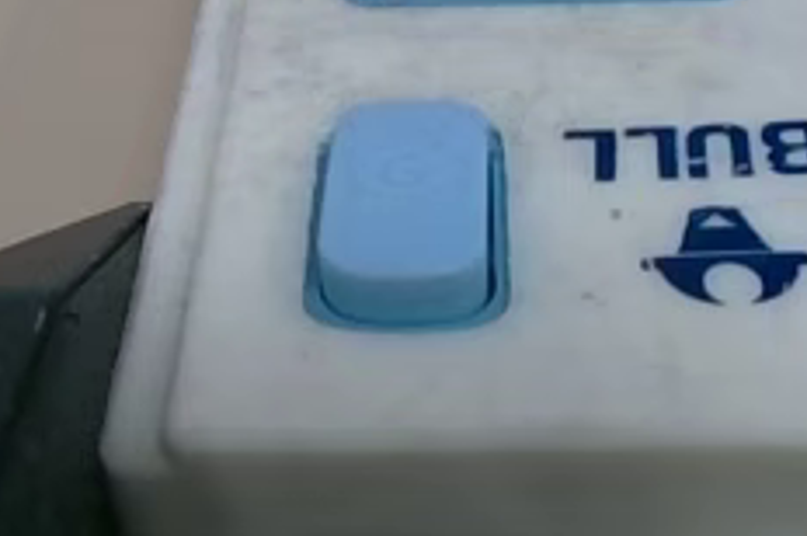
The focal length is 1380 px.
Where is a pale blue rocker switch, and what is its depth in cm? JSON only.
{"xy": [412, 207], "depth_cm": 8.4}
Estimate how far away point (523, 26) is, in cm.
10.2
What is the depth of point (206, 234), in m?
0.087
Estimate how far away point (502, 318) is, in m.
0.081
